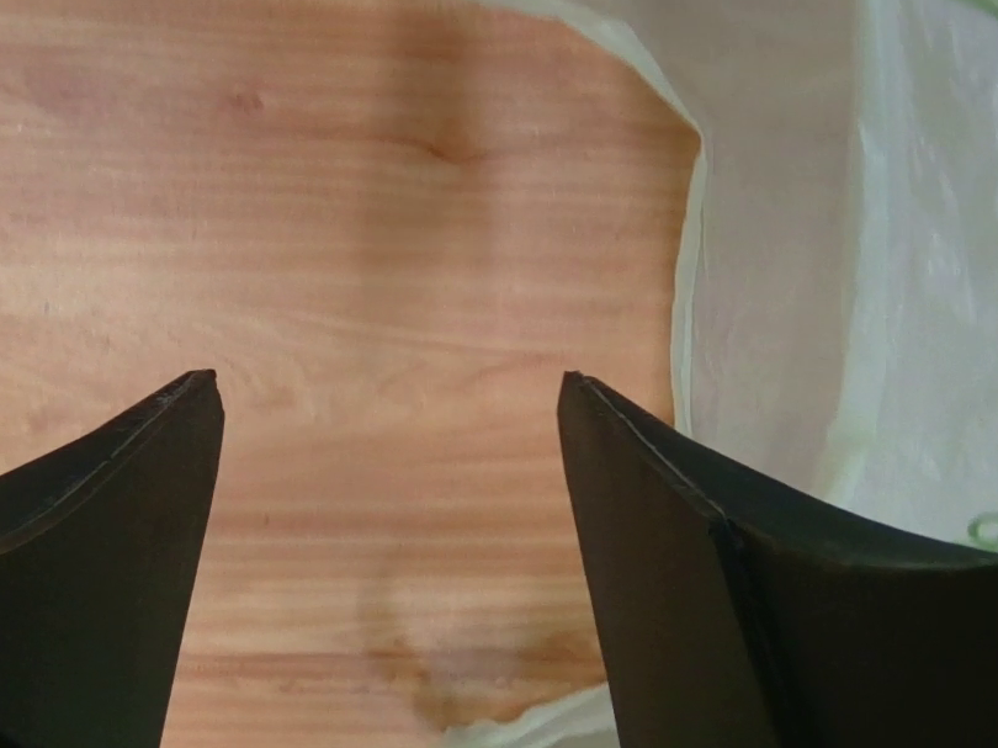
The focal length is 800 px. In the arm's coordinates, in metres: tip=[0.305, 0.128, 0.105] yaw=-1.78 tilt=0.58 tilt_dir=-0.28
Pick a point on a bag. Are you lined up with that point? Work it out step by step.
Bag: pixel (943, 256)
Spot straight below the gripper: (378, 268)
Offset right in the picture ≈ 0.175 m
Offset up in the picture ≈ 0.000 m
Picture right, in the arm's axes = (cos(yaw), sin(yaw)) = (cos(-1.78), sin(-1.78)) = (-0.208, -0.978)
Picture up, in the arm's axes = (-sin(yaw), cos(yaw)) = (0.978, -0.208)
Move = offset right * picture right + offset up * picture up = 0.175 * (-0.208, -0.978) + 0.000 * (0.978, -0.208) = (-0.036, -0.171) m
New position = tip + move = (0.305, 0.128) + (-0.036, -0.171) = (0.269, -0.043) m
Length of the move = sqrt((-0.036)^2 + (-0.171)^2) = 0.175 m
Lined up (within 0.02 m)? 0.175 >= 0.02, so no
